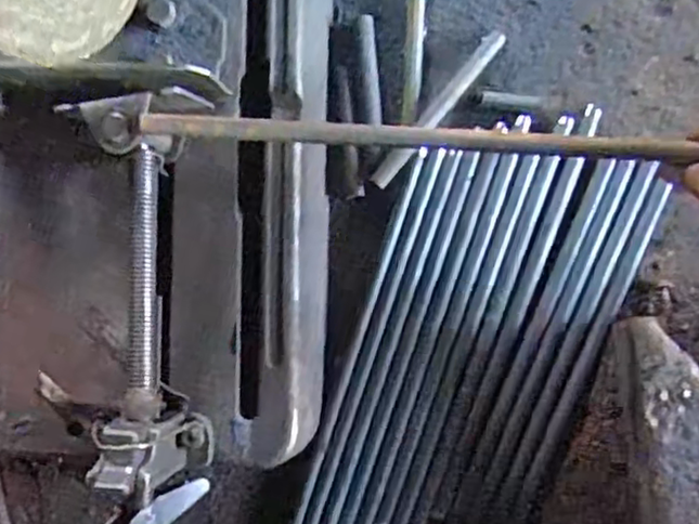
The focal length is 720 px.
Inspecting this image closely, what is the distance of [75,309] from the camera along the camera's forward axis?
19.40 inches

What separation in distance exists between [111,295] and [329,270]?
0.15 m

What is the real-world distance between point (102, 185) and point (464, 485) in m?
0.32

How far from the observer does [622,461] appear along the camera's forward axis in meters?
0.51

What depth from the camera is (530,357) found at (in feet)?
1.67

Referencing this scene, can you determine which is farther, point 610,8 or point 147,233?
point 610,8

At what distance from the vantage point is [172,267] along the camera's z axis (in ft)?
1.58

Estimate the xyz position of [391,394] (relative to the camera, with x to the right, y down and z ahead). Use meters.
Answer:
(0.030, 0.096, 0.521)

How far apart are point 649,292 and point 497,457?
157mm

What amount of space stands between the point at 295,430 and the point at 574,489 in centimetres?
20.6

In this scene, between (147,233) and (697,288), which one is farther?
(697,288)

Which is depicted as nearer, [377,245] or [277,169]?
[277,169]

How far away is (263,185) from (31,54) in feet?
0.82

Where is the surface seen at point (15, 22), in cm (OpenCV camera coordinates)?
(-10.1, -7.3, 22.0)

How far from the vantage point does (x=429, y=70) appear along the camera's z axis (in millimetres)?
523

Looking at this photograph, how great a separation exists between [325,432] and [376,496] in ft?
0.19

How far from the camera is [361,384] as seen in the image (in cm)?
52.2

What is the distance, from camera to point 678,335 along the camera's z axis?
1.600ft

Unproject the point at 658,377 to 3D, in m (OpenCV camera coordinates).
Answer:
(0.194, 0.072, 0.454)

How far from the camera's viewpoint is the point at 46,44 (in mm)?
235

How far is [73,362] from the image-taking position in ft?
1.60
